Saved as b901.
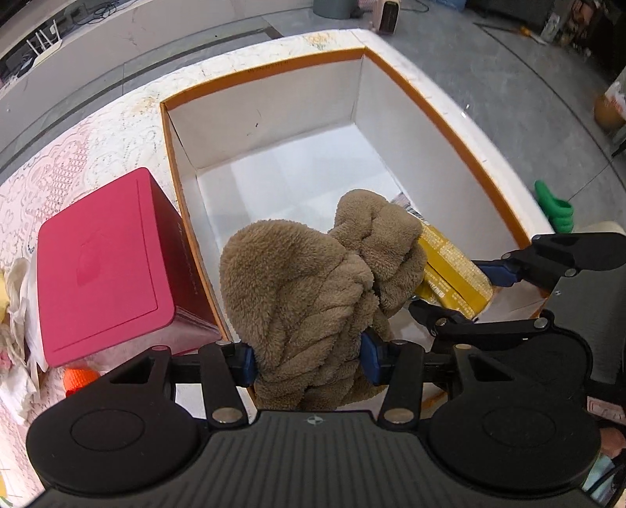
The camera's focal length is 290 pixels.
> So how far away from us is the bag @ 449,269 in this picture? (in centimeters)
18.2
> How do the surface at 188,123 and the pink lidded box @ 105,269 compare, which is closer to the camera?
pink lidded box @ 105,269
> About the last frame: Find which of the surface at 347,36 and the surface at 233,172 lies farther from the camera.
surface at 347,36
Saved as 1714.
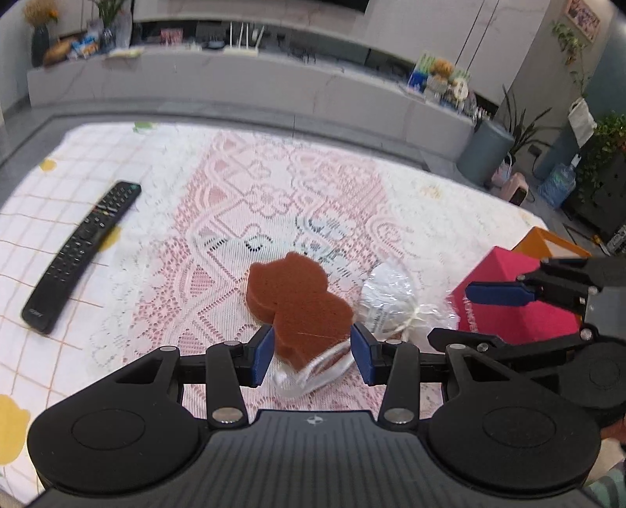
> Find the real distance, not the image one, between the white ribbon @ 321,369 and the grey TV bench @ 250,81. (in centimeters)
156.1
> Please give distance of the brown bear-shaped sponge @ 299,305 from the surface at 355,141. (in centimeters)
140.3
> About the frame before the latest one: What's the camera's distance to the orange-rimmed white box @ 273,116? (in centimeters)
27.4
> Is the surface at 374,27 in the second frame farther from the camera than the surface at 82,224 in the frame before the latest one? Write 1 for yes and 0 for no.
1
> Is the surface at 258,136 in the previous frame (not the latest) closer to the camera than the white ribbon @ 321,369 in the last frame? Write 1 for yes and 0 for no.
0
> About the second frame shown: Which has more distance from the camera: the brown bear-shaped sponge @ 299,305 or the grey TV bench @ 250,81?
grey TV bench
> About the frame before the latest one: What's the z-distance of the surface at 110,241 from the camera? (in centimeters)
15.0
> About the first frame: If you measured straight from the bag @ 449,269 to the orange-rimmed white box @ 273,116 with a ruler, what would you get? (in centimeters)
22.5
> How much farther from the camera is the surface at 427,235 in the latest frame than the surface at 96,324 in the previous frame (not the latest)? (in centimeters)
27.2
